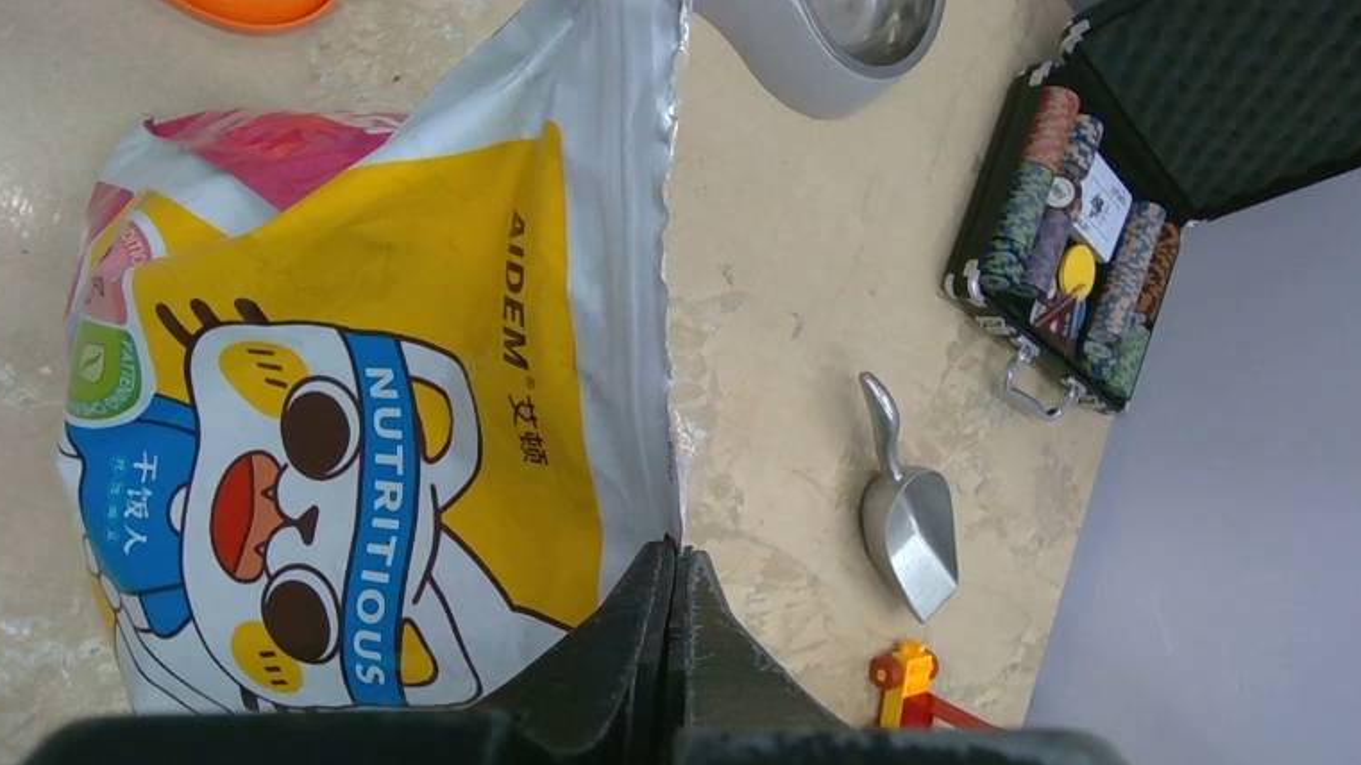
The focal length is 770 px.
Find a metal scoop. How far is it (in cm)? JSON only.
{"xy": [909, 526], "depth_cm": 60.1}
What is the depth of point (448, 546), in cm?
18.5
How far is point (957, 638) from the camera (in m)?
0.727
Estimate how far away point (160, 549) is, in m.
0.205
